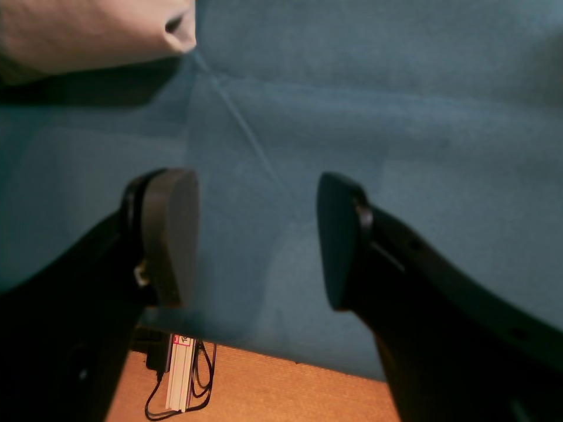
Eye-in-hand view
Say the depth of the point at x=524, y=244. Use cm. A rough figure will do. 19 centimetres or so.
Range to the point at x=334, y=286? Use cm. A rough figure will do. It's roughly 10 centimetres from the lens.
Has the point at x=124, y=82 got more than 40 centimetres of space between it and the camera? No.
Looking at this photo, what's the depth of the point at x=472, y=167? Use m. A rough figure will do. 0.19 metres, roughly.
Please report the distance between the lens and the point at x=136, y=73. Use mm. 210 millimetres, roughly.
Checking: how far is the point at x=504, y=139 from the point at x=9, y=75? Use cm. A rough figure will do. Best guess: 32 centimetres.
